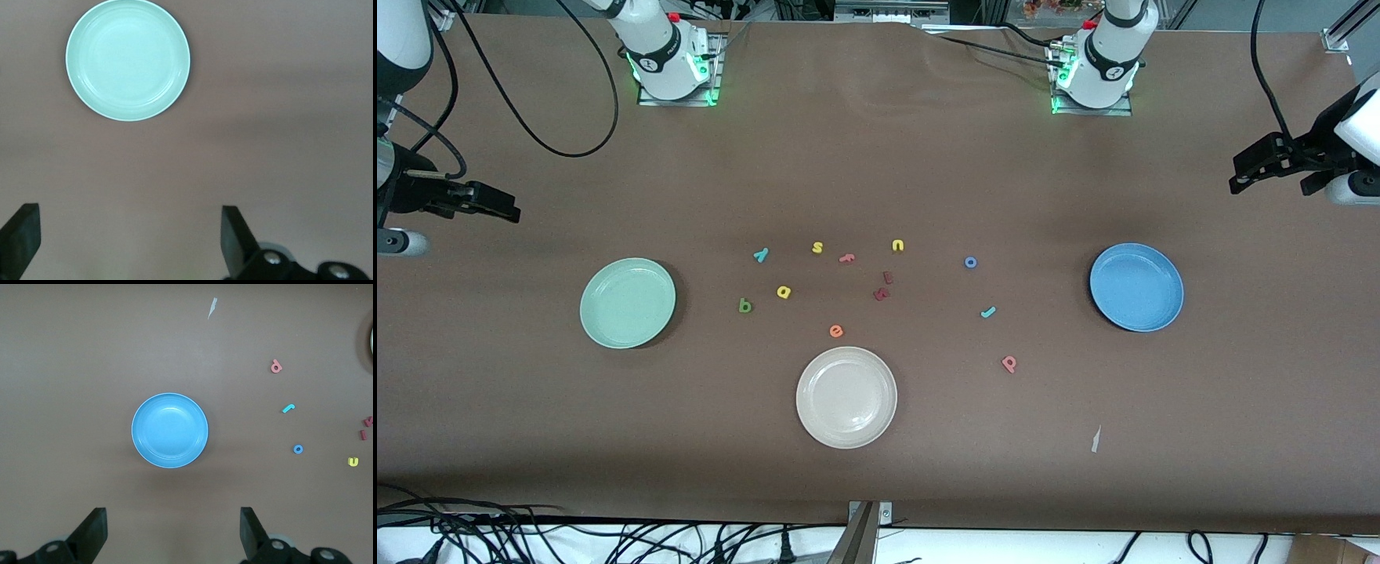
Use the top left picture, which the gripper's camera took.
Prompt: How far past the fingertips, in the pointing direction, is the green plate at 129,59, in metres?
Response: about 0.362 m

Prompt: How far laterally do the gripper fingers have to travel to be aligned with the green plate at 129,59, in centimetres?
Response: left: 2.7 cm

